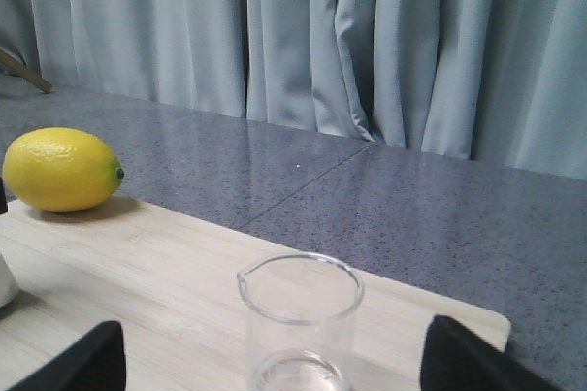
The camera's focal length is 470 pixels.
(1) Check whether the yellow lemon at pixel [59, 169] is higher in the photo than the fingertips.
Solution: Yes.
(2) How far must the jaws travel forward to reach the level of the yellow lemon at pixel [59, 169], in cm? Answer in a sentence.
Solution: Looking down the gripper's axis, the fingertips are behind the yellow lemon at pixel [59, 169] by 23.1 cm.
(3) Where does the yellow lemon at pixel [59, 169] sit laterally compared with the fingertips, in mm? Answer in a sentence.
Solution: Measured sideways from the fingers, the position of the yellow lemon at pixel [59, 169] is 152 mm to the left.
